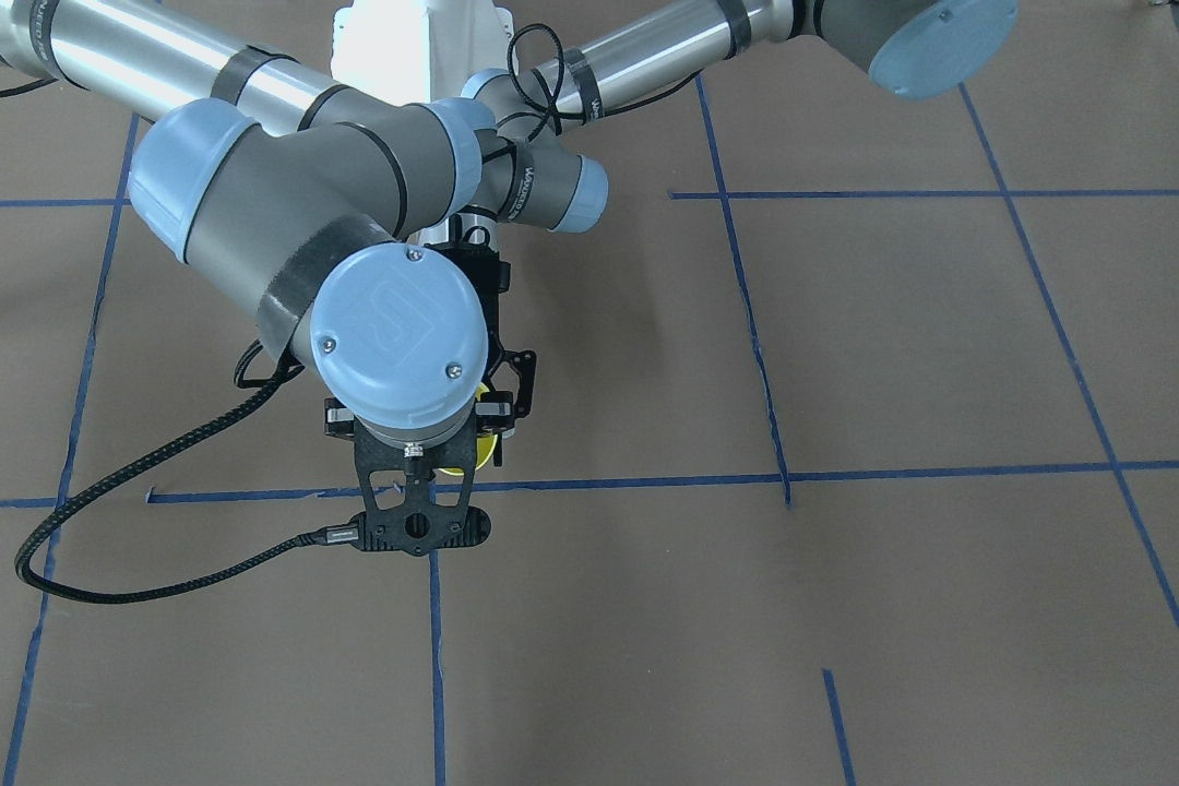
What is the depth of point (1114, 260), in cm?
101.2
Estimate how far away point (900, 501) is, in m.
0.850
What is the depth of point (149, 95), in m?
0.495
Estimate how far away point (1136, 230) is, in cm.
102.8
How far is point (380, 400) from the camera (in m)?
0.315
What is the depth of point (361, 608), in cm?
78.0
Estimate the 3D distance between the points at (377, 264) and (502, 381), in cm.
58.1
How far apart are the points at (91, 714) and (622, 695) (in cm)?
51.9
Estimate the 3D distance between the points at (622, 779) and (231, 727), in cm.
38.0
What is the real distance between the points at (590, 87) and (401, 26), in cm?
28.9
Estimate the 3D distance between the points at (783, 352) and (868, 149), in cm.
37.5
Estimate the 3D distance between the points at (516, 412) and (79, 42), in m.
0.425
